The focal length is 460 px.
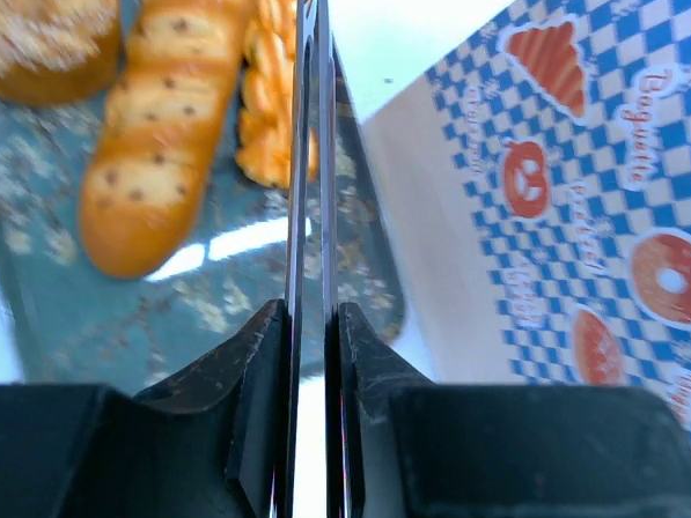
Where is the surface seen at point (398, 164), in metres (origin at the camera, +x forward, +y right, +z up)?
(0.410, 0.048, 0.085)

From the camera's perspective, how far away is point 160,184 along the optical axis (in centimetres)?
30.8

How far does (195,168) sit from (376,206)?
0.176m

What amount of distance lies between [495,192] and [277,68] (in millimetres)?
208

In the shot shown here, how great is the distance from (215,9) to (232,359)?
324mm

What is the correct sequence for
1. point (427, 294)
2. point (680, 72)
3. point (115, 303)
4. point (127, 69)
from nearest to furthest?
point (680, 72), point (127, 69), point (115, 303), point (427, 294)

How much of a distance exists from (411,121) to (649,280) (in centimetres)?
21.6

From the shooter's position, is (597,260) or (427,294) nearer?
(597,260)

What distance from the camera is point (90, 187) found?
302mm

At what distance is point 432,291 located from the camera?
0.418 meters

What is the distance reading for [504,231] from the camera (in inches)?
13.02

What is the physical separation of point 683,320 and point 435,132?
8.27 inches

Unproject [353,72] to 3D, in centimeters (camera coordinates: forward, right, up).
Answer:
(44.8, 0.8, 18.4)

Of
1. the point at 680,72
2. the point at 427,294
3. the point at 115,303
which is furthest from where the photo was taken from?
the point at 427,294

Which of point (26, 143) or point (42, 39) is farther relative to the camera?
point (26, 143)

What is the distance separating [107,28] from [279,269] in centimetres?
21.8

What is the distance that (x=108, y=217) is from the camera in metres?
0.299

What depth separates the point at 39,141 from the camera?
1.110 feet

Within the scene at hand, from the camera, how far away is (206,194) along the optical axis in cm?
37.9

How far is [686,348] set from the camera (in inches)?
9.13

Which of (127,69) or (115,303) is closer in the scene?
(127,69)

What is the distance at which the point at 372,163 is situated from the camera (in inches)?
17.20

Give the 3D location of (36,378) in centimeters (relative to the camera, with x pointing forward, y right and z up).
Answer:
(32.3, -22.7, -8.8)
